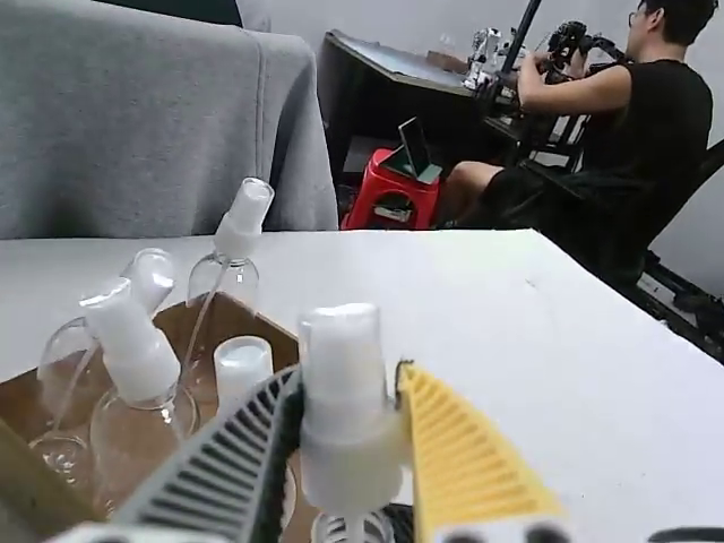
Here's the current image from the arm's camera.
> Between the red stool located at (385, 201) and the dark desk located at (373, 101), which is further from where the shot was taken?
The dark desk.
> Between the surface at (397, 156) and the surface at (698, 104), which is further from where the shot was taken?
The surface at (397, 156).
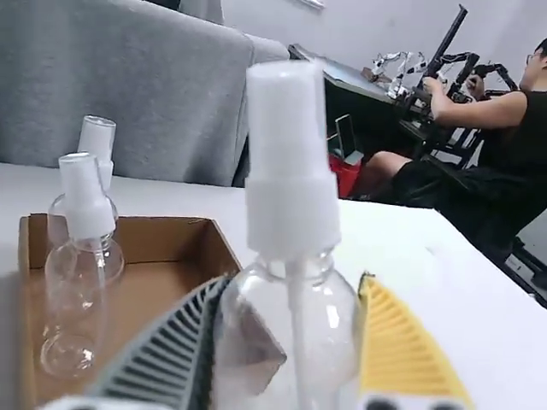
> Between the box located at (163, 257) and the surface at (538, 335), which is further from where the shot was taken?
The surface at (538, 335).
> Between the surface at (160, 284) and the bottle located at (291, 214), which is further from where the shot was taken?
The surface at (160, 284).
